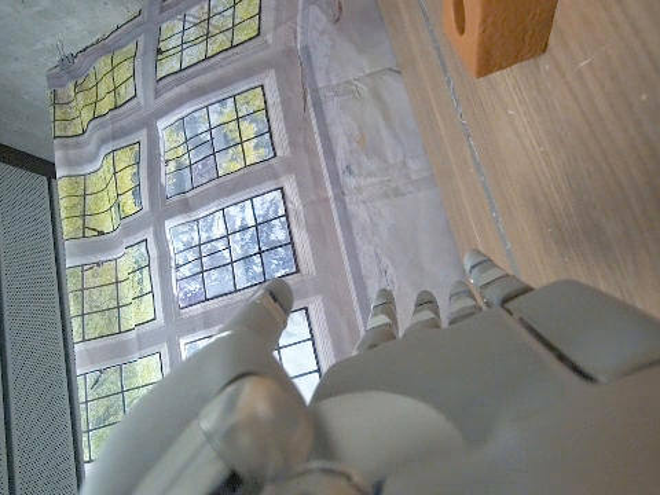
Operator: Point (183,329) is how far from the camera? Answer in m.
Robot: 0.68
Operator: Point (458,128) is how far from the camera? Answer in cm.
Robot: 34
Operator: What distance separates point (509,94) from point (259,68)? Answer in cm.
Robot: 65
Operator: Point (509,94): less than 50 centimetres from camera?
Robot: Yes.
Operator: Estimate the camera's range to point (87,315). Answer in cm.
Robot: 78
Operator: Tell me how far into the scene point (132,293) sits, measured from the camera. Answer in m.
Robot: 0.76
